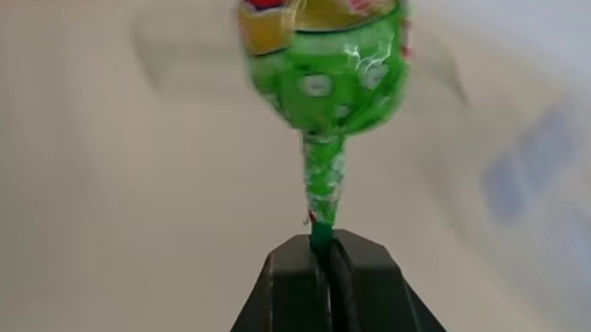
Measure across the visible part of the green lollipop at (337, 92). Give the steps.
True size ≈ 2.4 cm
Endpoints: (278, 114), (407, 66)
Apparent size = √((407 - 278)² + (114 - 66)²) = 138 px
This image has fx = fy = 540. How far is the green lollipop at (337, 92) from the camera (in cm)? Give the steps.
Distance from the camera = focal length · true size / apparent size = 540 · 2.4 / 138 = 9.4 cm
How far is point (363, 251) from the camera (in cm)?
8.5
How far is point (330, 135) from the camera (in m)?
0.091
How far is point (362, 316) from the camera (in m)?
0.069
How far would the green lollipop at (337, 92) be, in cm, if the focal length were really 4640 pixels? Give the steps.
Distance from the camera = focal length · true size / apparent size = 4640 · 2.4 / 138 = 80.7 cm
